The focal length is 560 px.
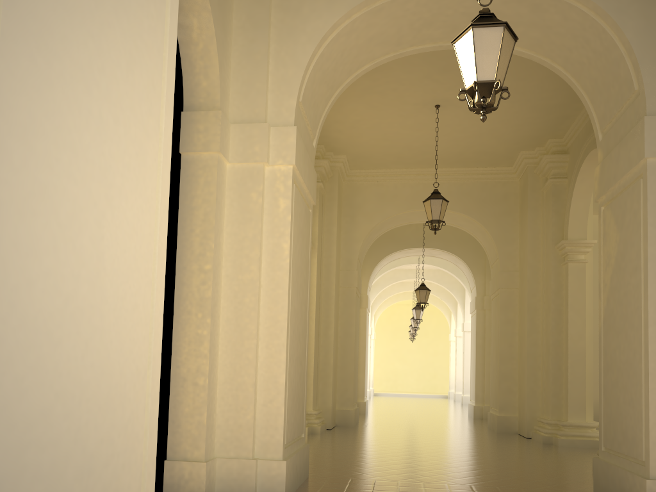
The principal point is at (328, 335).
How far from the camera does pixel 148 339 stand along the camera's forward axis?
2.72 metres

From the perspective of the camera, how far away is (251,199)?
6.00 m

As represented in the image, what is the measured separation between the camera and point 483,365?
60.0ft

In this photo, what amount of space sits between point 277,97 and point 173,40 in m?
3.39

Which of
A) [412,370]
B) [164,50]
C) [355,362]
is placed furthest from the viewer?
[412,370]

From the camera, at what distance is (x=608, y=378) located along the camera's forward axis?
6506mm

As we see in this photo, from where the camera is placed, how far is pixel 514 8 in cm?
642

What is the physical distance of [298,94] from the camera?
20.2 feet

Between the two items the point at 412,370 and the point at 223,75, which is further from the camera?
the point at 412,370

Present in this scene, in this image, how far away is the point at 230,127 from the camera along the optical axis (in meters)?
6.05

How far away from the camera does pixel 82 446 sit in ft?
7.12

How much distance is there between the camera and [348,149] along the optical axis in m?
13.2

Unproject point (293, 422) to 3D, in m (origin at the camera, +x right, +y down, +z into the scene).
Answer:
(-0.40, 0.99, 6.40)

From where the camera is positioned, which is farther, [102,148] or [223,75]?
[223,75]

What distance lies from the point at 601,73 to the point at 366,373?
45.0 ft

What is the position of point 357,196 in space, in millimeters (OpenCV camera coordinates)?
(761, -3615, 14643)

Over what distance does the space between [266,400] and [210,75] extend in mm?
3418

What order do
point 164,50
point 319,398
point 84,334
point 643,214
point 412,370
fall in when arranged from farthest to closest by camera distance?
point 412,370
point 319,398
point 643,214
point 164,50
point 84,334

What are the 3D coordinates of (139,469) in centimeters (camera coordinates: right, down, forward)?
(-89, 63, 265)

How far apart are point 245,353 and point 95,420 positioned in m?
3.64

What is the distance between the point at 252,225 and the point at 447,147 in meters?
8.36

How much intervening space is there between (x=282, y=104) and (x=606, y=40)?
3.55 m

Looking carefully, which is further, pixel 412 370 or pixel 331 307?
pixel 412 370
